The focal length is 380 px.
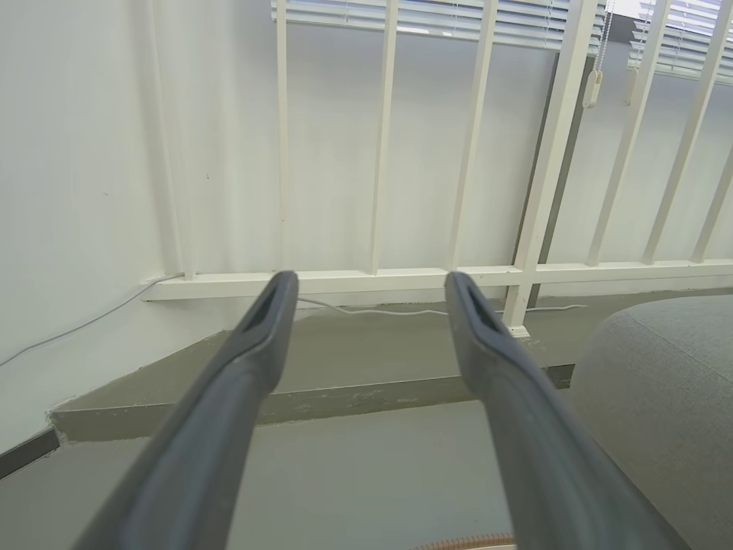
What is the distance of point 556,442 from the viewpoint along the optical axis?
63mm

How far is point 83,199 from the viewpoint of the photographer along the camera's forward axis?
567mm

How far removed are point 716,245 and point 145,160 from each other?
4.876ft

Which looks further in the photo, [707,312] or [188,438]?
[707,312]

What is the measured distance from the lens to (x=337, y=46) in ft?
2.743

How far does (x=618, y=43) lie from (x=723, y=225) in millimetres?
623

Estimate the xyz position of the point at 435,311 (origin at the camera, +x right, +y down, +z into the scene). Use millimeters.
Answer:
(185, 98, 1017)

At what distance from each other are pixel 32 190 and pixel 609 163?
1277mm

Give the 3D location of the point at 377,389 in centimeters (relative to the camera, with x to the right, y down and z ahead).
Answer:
(2.1, 23.2, 76.4)

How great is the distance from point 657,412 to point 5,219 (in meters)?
0.949

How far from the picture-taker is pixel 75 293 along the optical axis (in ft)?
1.963

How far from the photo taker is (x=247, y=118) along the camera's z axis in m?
0.824

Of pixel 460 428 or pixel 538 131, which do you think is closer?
pixel 460 428

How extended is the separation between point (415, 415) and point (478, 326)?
0.760 m

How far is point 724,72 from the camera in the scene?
84.8 centimetres

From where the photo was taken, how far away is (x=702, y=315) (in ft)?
1.818

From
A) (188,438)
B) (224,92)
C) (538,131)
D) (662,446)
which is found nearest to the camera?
(188,438)

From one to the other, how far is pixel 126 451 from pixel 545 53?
4.266 ft

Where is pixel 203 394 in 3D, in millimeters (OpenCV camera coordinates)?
(-30, 22, 69)

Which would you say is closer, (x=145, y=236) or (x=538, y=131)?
(x=145, y=236)

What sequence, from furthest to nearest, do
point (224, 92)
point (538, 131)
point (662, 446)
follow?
1. point (538, 131)
2. point (224, 92)
3. point (662, 446)

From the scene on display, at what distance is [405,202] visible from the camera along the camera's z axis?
1028 millimetres

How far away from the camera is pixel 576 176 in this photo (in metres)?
1.049
